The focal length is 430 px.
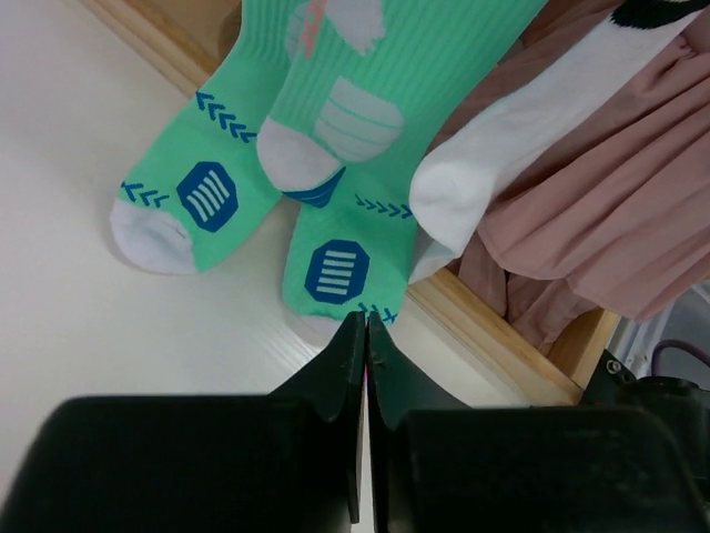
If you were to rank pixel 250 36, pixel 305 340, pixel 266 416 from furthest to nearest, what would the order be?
pixel 305 340
pixel 250 36
pixel 266 416

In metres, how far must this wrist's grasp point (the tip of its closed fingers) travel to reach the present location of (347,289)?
0.171

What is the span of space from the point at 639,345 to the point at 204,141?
0.461 m

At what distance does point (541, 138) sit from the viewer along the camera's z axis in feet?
0.644

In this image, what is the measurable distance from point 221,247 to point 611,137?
266mm

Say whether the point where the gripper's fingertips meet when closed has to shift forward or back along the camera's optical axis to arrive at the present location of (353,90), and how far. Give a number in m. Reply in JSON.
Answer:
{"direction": "forward", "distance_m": 0.055}

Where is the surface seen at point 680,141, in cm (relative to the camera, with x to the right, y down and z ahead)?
(15.3, -6.0, 20.5)

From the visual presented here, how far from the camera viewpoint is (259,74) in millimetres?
261

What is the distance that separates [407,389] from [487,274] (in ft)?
0.977

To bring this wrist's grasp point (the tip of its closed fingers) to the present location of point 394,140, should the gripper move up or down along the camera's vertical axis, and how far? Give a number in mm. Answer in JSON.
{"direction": "up", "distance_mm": 86}

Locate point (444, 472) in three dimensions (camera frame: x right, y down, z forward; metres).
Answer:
(0.006, 0.015, 0.031)

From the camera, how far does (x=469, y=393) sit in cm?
37.8

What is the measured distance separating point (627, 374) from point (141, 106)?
1.637 ft

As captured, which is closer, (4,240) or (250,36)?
(250,36)

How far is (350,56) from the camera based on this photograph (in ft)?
0.630

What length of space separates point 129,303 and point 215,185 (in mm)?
107

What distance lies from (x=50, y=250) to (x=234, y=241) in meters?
0.129

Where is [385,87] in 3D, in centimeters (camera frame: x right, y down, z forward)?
(1.1, -8.3, 19.9)

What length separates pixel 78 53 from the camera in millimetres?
359

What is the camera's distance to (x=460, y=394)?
0.375m

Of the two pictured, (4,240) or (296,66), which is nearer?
(296,66)

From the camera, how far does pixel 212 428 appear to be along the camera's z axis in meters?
0.033

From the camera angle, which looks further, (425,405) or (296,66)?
(296,66)

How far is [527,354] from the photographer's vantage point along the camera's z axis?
0.346 metres

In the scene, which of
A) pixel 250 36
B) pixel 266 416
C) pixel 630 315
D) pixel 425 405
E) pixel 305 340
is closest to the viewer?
pixel 266 416

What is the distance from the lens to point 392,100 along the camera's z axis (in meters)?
0.203

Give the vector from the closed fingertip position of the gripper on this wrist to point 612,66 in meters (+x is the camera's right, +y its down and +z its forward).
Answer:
(0.088, -0.090, 0.001)
